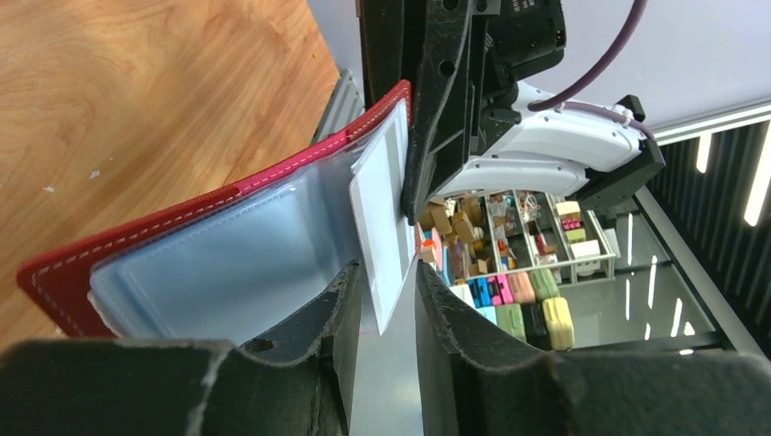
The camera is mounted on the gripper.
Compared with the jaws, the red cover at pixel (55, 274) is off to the left.
